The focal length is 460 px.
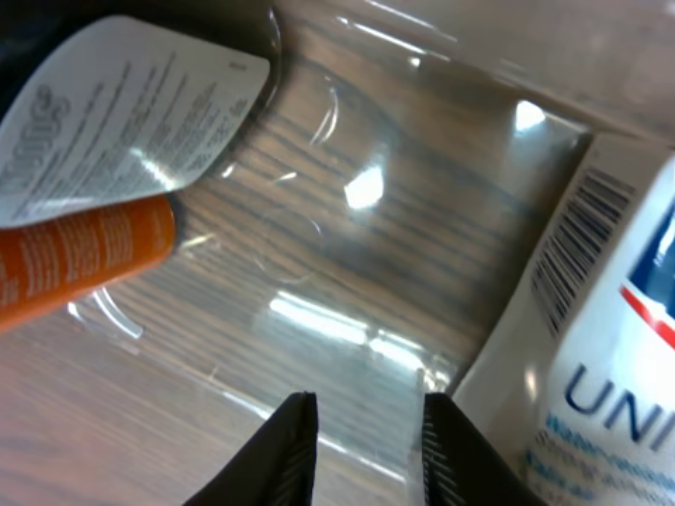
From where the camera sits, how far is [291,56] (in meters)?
0.109

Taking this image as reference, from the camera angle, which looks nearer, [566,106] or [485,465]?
[485,465]

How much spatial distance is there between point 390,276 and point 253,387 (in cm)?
5.7

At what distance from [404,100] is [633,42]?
0.163 feet

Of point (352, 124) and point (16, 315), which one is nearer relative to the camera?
point (16, 315)

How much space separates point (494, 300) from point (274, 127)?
7.1cm

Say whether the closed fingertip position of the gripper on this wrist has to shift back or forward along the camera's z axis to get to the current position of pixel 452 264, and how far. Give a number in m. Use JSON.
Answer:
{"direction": "forward", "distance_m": 0.021}

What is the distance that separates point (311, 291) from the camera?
0.127m

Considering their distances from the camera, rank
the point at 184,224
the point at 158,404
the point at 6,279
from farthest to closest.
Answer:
the point at 158,404 → the point at 184,224 → the point at 6,279

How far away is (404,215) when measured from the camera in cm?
11.5

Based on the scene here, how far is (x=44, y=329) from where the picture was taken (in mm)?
152

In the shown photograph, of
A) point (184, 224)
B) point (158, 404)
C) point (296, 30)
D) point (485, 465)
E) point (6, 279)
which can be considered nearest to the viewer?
point (485, 465)

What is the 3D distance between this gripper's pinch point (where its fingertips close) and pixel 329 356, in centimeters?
3.8

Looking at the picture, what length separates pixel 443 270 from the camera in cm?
11.7

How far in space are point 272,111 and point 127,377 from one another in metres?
0.099

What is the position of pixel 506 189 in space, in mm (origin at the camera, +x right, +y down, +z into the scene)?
(41, -15, 107)

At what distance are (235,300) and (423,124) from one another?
7.1 centimetres

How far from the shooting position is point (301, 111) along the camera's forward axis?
0.112m

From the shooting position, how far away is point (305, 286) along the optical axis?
0.416 feet

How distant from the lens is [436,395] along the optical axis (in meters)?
0.088

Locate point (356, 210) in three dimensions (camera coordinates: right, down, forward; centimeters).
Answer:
(0.5, -1.1, 11.7)

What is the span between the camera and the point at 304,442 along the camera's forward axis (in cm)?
8.3

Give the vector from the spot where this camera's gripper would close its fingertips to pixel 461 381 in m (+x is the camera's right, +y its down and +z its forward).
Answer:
(0.029, 0.001, 0.029)

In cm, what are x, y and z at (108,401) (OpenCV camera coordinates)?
(-7.6, 5.0, 15.6)

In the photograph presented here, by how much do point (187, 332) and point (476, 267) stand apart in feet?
0.285

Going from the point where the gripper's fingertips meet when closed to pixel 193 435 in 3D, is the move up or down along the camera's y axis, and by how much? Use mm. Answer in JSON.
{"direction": "down", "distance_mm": 26}

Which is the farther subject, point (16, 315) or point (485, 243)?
point (485, 243)
